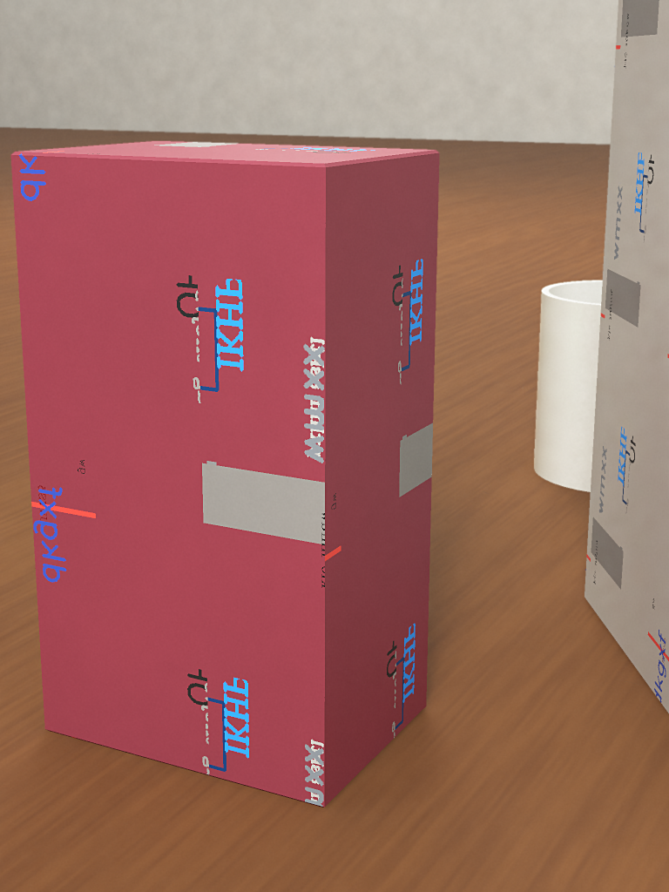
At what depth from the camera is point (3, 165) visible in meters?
2.675

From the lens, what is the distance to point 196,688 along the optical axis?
0.362 metres

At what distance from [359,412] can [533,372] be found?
53.8 cm

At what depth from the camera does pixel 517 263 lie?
1348 millimetres

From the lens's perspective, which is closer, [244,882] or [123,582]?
[244,882]

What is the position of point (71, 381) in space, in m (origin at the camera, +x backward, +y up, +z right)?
(-0.357, 0.017, -0.069)

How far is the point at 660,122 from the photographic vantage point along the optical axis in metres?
0.399

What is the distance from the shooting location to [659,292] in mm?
403

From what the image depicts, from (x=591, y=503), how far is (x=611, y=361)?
0.184 ft

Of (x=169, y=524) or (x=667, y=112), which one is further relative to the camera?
(x=667, y=112)

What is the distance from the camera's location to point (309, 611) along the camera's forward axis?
0.339 m

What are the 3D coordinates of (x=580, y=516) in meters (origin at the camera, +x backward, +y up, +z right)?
(-0.583, -0.031, 0.106)

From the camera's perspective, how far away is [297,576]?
33.8 cm

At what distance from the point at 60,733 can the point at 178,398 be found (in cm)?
11.3

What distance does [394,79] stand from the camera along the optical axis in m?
3.780

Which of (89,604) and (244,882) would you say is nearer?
(244,882)
